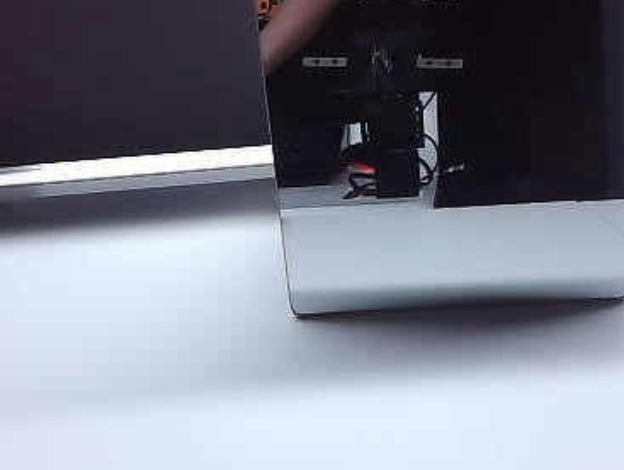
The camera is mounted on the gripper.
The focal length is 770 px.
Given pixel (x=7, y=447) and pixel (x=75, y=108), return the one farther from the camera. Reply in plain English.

Pixel (x=75, y=108) lies farther out.

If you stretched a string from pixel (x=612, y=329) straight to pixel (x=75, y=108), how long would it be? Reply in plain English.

It comes to 48.5cm.

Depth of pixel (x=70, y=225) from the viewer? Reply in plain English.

63.4cm.

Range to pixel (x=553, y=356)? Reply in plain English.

I'd say 40.1cm.

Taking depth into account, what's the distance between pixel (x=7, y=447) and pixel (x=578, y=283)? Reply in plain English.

~31.6cm

